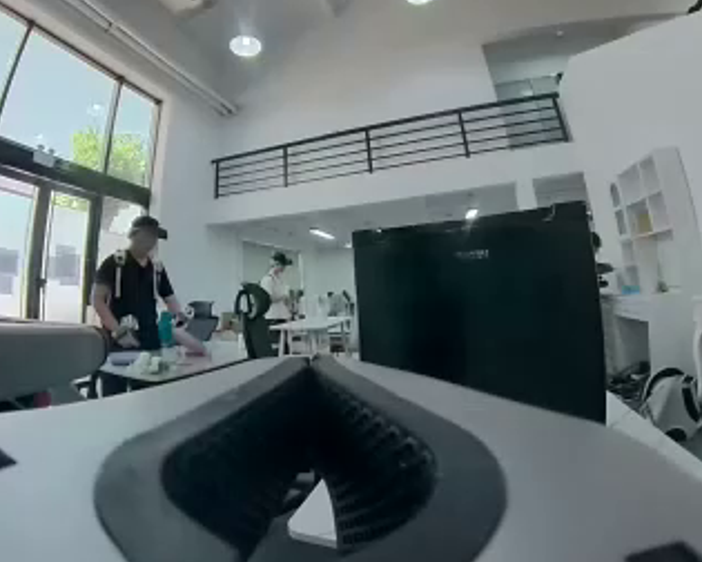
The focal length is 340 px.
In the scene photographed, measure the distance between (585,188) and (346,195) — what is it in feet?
11.552

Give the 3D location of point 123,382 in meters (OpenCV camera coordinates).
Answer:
(-1.090, 0.554, 1.476)

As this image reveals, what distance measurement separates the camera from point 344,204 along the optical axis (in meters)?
5.143

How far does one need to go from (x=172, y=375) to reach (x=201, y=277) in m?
4.366

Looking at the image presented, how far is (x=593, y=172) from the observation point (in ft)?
11.502

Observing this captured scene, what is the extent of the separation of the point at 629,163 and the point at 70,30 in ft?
22.198

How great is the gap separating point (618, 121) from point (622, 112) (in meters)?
0.132

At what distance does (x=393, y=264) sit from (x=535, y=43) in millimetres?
5880

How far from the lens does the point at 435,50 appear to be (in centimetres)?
451.8

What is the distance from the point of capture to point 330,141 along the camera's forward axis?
515.5 cm

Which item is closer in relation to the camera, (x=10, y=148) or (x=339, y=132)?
(x=10, y=148)

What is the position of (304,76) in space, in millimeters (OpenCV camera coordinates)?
(-792, -3568, 5142)

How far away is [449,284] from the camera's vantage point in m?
0.563

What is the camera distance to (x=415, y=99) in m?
4.720

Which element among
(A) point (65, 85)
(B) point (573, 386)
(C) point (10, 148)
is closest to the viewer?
(B) point (573, 386)

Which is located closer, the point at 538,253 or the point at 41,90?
the point at 538,253

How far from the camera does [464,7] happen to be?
4233 mm

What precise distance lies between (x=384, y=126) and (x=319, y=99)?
1286 mm

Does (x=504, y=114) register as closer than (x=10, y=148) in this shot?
No

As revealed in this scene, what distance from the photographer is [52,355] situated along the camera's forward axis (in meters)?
0.112

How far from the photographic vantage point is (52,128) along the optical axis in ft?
10.045

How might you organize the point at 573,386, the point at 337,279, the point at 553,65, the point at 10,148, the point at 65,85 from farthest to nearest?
the point at 337,279 > the point at 553,65 > the point at 65,85 > the point at 10,148 > the point at 573,386

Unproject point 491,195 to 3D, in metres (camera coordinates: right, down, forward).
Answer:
(2.108, -1.196, 4.737)
